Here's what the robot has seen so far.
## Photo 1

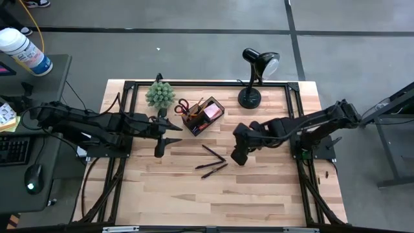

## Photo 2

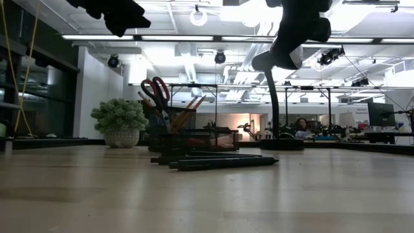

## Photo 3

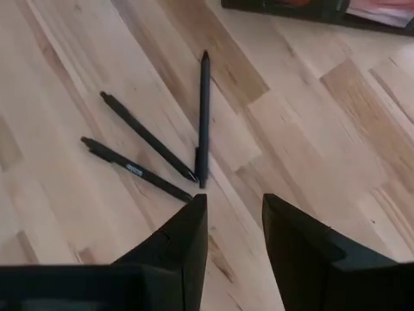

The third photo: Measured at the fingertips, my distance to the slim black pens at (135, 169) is 20 centimeters.
